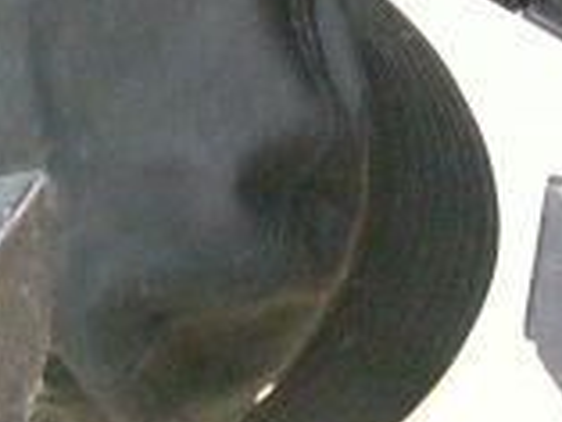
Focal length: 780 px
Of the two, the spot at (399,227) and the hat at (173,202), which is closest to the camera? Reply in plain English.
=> The hat at (173,202) is nearer the lens.
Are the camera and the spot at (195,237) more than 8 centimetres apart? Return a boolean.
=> True
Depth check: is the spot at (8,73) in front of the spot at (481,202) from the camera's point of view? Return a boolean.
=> True
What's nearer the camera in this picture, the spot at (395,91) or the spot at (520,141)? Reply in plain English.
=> The spot at (395,91) is closest.
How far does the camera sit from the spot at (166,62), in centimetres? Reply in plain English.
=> 18.7 centimetres or so.
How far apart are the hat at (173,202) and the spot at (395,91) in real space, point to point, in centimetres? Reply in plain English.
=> Somewhere around 13.5 centimetres.
